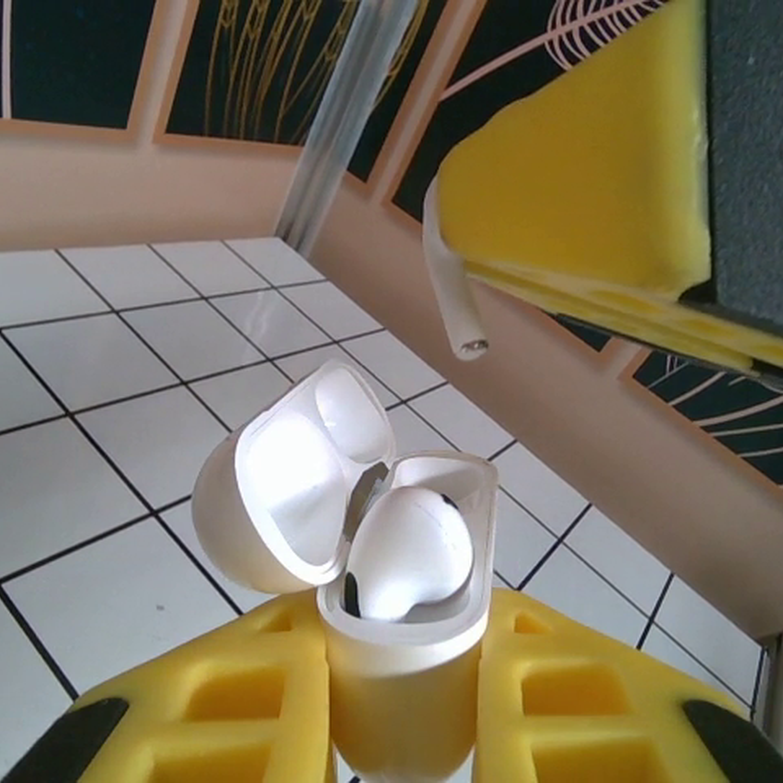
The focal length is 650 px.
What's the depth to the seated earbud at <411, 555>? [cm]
7.6
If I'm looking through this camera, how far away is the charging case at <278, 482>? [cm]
8.3
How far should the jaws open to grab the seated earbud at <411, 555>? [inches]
0.6
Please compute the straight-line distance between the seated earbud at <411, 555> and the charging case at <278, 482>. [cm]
2.0
